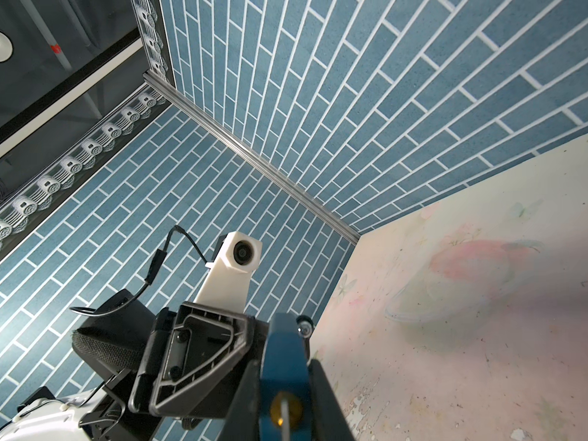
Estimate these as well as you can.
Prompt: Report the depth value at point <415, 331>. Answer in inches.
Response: About 16.8 in from the camera.

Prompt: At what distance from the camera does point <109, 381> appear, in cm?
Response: 21.1 cm.

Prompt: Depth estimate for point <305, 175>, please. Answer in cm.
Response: About 85.7 cm from the camera.

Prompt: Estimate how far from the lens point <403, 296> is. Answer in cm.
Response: It's roughly 51.0 cm from the lens.

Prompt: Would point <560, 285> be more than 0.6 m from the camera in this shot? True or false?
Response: False

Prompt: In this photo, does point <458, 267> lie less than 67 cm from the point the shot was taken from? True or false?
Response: True

